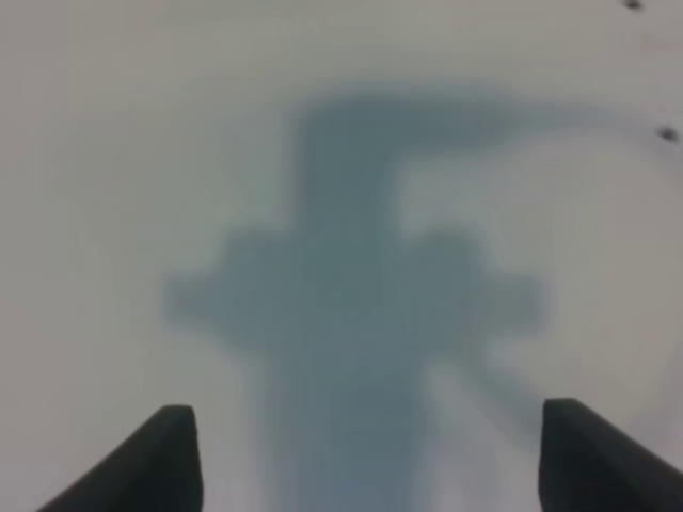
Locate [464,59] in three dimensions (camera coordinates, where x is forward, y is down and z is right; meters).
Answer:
(0.354, -0.106, 0.067)

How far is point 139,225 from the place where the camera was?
1.173 feet

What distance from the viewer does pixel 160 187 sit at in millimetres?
361

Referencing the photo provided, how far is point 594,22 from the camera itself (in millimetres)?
349

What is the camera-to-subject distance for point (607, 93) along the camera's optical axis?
34.0cm

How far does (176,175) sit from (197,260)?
5.1 cm

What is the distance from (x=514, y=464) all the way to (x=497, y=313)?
2.81 inches

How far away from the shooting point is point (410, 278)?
0.332 meters

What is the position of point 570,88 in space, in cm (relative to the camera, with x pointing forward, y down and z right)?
(34.3, -8.7, 12.0)

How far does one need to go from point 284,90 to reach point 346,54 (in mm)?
40

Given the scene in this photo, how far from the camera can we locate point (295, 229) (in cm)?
34.6

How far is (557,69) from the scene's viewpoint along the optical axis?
0.346 m

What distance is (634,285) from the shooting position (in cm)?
31.7

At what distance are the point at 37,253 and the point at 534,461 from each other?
281 millimetres

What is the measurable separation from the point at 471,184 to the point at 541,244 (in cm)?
4.7

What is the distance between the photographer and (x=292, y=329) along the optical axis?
0.334m

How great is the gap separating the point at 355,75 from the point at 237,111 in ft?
0.227

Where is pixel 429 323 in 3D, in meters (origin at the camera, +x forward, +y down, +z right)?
(0.326, 0.035, 0.044)
